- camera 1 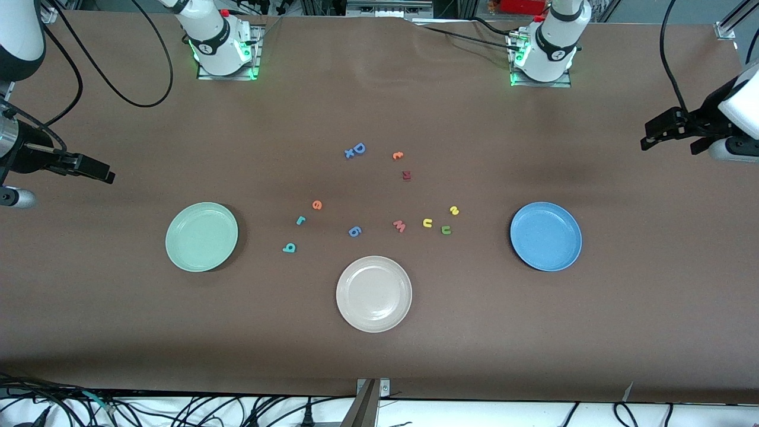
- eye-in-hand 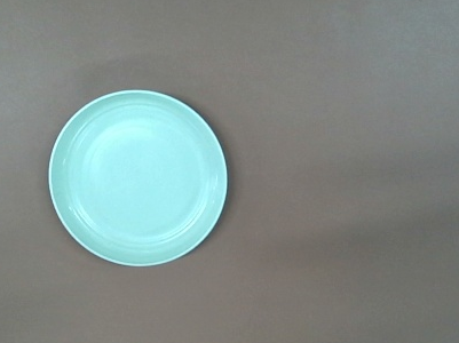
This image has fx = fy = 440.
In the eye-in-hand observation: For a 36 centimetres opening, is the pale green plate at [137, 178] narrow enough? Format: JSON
{"value": true}

